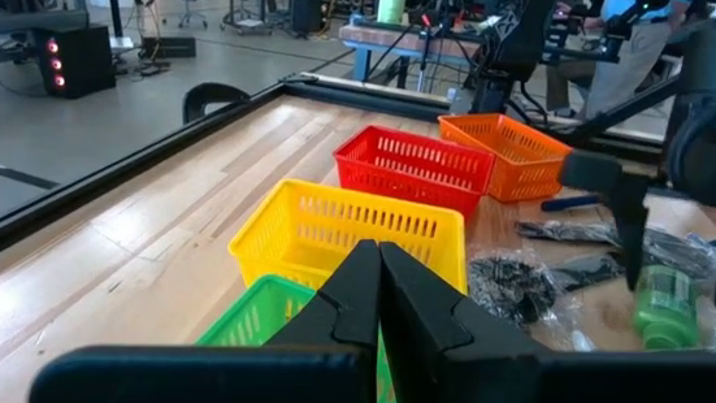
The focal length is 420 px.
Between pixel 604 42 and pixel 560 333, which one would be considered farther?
pixel 604 42

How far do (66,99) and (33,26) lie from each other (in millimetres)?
550

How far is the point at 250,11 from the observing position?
4.843m

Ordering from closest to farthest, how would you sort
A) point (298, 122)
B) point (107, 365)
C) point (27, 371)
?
point (107, 365) → point (27, 371) → point (298, 122)

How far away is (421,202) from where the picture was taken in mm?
415

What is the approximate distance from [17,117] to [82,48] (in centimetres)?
73.9

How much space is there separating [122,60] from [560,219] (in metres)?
4.351

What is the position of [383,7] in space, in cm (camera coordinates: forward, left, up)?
(192.3, -11.8, 89.4)

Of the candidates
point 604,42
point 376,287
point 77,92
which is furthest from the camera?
point 77,92

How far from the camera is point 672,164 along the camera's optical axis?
1.008 ft

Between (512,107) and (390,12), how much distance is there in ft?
4.640

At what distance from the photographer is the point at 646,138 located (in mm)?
723

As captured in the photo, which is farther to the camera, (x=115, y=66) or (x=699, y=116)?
(x=115, y=66)

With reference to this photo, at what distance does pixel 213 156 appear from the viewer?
0.526 metres

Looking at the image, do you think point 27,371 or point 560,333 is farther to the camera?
point 560,333

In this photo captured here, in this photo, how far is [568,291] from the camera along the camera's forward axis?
36.7cm

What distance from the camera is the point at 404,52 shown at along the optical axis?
1.782 metres

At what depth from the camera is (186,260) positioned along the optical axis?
13.64 inches

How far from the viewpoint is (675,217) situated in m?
0.517

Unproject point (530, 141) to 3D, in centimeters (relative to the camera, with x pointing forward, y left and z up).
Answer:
(56.7, -22.9, 8.0)

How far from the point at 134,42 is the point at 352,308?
4.726 meters

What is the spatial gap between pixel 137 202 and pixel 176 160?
102mm

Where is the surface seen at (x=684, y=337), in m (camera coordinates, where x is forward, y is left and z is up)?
(0.301, -0.225, -0.094)
